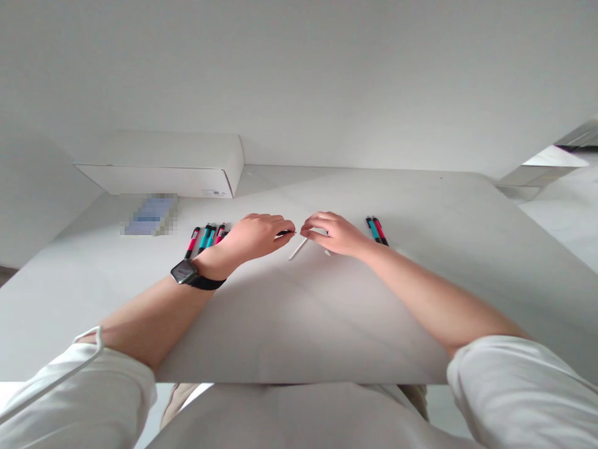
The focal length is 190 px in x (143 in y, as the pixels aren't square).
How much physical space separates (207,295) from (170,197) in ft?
1.199

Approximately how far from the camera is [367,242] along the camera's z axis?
1.148 feet

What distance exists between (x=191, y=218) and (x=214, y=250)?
0.274m

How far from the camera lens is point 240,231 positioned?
0.317m

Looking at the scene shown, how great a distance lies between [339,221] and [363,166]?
437 millimetres

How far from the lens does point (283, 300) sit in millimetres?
358

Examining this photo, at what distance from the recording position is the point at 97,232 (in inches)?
16.85

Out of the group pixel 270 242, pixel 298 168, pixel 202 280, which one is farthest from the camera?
pixel 298 168

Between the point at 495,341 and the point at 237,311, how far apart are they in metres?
0.372

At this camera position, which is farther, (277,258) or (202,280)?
(277,258)

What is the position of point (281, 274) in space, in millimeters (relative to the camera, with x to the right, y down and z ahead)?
(-35, 135, 392)

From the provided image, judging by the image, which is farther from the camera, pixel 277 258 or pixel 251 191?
pixel 251 191

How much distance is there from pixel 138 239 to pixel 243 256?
1.035ft

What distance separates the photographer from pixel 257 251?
12.15 inches

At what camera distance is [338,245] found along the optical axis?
0.352 metres

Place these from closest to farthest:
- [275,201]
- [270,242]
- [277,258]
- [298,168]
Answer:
[270,242] < [277,258] < [275,201] < [298,168]

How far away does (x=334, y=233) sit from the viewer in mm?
355

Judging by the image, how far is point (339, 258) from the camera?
0.424m

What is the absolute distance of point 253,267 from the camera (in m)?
0.405

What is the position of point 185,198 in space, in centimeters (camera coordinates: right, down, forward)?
(-32.1, -9.8, 52.9)

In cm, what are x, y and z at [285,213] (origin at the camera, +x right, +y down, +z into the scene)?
(-3.6, -4.0, 52.1)

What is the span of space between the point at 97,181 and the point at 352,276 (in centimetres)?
70.4

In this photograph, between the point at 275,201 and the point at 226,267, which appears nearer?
the point at 226,267
